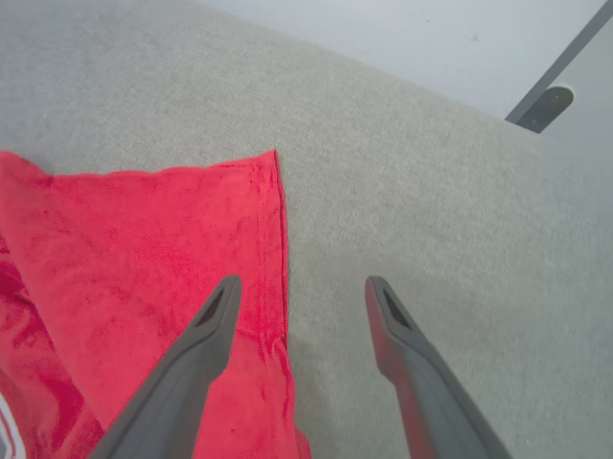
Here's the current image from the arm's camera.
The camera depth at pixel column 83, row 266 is 203mm.
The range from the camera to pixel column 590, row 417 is 217mm.
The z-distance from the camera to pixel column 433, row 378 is 73mm.
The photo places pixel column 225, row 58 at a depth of 295mm.
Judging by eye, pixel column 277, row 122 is 270mm from the camera.
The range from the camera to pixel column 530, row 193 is 267mm.
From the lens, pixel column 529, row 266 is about 245mm away.
